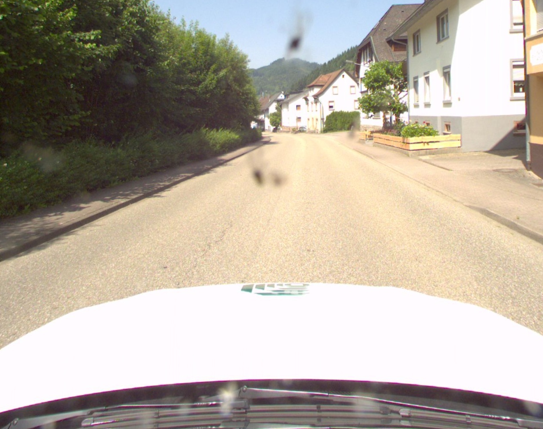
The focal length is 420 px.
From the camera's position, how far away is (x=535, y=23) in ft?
34.9

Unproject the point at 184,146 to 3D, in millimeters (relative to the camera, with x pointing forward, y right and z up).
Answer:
(18032, -3800, 2916)

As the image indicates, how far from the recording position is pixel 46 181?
8.88m

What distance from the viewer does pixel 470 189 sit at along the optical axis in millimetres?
9726

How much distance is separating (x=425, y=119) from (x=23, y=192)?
20686 mm

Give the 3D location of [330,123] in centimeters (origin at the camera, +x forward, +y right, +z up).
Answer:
(7209, 1027, 1567)

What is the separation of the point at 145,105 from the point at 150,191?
22.8 feet

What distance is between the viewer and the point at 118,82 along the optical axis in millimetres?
13686

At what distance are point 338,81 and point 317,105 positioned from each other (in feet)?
19.4

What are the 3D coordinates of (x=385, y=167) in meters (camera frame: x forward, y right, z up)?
(15.30, 4.16, 1.71)

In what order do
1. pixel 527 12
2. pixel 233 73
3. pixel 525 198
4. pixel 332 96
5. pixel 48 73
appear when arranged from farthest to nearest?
pixel 332 96 > pixel 233 73 > pixel 527 12 > pixel 48 73 > pixel 525 198

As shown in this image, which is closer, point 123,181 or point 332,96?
point 123,181

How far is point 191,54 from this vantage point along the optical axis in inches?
1147

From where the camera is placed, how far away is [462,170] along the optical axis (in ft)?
43.8

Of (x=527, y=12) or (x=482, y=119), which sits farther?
(x=482, y=119)

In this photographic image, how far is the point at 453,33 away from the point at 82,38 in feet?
52.4

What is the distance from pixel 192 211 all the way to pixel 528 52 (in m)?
10.0

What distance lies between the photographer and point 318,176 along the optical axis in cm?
1325

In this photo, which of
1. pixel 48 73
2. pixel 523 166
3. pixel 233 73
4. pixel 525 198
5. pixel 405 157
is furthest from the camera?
pixel 233 73

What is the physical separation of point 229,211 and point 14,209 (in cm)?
414

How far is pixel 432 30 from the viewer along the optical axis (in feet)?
69.1

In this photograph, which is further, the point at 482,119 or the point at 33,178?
the point at 482,119

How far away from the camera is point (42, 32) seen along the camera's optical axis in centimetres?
932
